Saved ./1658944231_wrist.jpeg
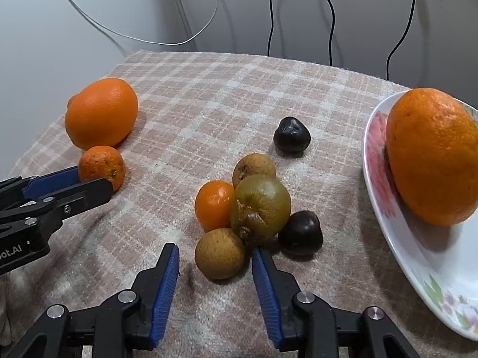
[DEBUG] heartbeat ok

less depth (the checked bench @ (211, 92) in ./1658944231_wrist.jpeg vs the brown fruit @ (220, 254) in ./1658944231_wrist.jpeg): The brown fruit
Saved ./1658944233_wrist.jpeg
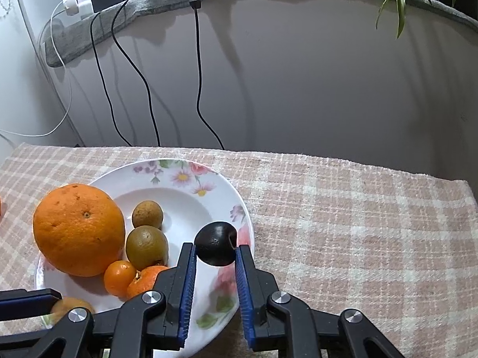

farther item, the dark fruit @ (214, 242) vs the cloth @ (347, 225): The cloth
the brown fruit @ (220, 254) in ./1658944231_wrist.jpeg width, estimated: 0.026 meters
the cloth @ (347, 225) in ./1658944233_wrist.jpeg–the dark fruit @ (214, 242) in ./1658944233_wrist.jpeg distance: 0.123 meters
